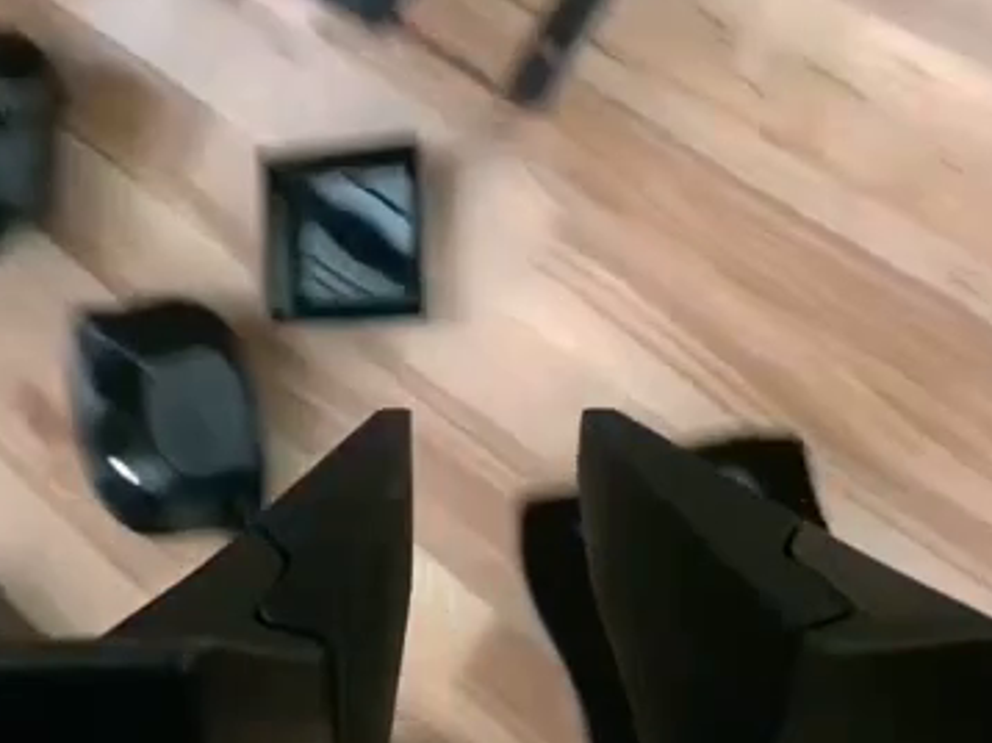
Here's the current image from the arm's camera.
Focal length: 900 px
If the jaws kept going straight ahead, would they pass within 3 centimetres of the small square black plate seen at (344,195)? True or false? False
Teleop check — nudging the hand 48 centimetres forward, would it still be short of the small square black plate seen at (344,195)? True or false? False
